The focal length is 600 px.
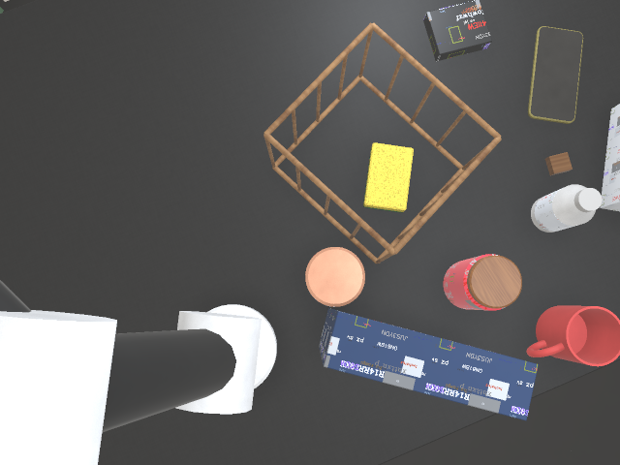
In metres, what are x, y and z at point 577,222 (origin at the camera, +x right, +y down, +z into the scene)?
(0.357, -0.014, 0.788)

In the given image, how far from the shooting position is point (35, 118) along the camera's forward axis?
2.958ft

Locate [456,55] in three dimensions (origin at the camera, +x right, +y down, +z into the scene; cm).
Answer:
(22.5, -27.1, 91.1)

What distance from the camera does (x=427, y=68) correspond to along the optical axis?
2.993ft

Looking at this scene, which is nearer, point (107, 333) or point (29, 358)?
point (29, 358)

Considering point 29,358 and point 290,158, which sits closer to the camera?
point 29,358

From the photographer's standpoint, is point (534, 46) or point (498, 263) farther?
point (534, 46)

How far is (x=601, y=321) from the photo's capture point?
31.97 inches

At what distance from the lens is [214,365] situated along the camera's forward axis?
0.591 meters

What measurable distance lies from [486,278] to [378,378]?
0.229 metres

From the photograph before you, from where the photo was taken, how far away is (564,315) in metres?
0.793

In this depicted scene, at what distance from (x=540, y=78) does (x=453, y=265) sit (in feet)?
1.051

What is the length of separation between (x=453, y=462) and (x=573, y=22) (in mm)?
1282

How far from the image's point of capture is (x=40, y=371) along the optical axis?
345 millimetres

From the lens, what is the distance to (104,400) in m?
0.384

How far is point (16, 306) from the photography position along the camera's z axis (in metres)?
0.396

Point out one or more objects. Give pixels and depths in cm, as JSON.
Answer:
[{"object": "jar", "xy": [482, 283], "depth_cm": 73.5}, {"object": "box", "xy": [457, 30], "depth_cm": 89.0}, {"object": "can", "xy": [335, 276], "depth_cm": 84.0}, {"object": "phone", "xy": [555, 75], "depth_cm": 90.3}]

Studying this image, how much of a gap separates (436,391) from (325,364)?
11.2 centimetres
